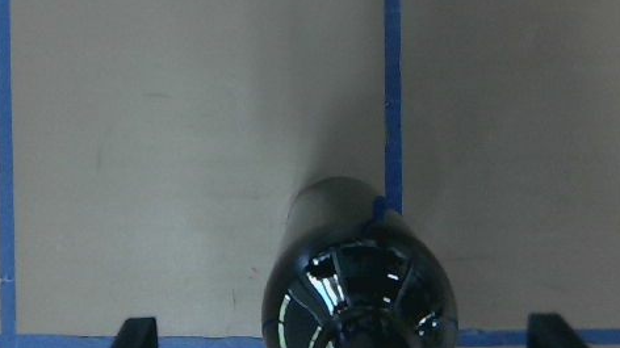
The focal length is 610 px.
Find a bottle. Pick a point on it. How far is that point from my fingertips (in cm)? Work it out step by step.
Where the fingertips would meet: at (338, 330), depth: about 16.0 cm
Bottle: at (359, 310), depth: about 20.8 cm
Ahead = object depth - fingertip depth = 20.8 - 16.0 = 4.8 cm
Right of the fingertips: about 1.1 cm
Down from the fingertips: about 1.0 cm
Total distance = sqrt(ahead^2 + right^2 + down^2) = sqrt(4.8^2 + 1.1^2 + 1.0^2) = 5.0 cm
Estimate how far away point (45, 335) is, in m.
0.369
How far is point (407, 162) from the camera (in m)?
0.362
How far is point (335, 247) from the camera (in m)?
0.225
